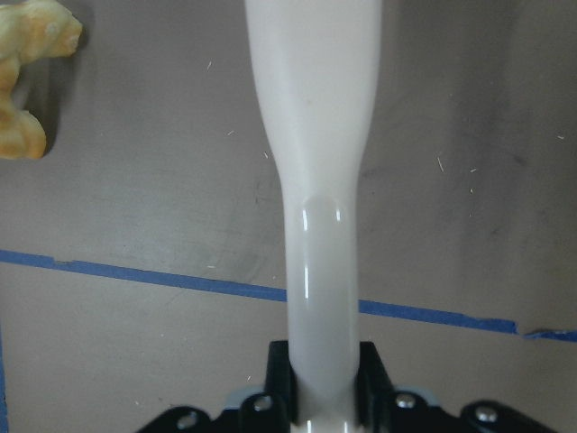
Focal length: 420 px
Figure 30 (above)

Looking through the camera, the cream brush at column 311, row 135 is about 0.12 m away.
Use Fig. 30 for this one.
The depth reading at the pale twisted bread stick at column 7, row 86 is 0.25 m.
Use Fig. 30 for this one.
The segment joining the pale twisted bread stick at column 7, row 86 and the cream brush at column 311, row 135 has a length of 0.22 m.
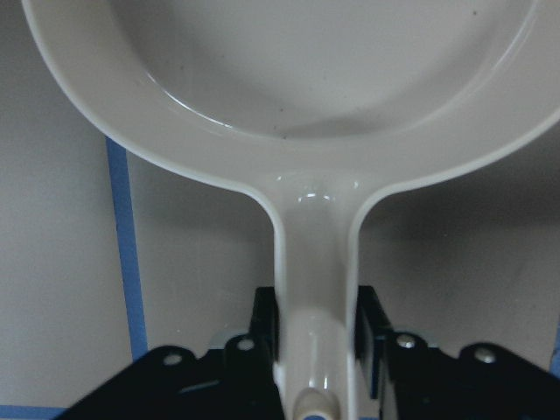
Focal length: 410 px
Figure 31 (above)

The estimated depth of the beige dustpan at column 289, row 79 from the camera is 0.19 m.
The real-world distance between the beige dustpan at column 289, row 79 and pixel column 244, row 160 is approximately 0.05 m.
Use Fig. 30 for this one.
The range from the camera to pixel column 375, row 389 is 0.12 m.
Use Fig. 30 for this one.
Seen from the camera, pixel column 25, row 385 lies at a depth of 0.35 m.
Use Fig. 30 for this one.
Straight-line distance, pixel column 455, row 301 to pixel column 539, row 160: 0.11 m.
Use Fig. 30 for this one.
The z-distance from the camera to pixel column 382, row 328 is 0.30 m.
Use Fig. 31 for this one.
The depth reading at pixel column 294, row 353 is 0.15 m.
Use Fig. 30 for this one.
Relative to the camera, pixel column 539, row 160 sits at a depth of 0.26 m.
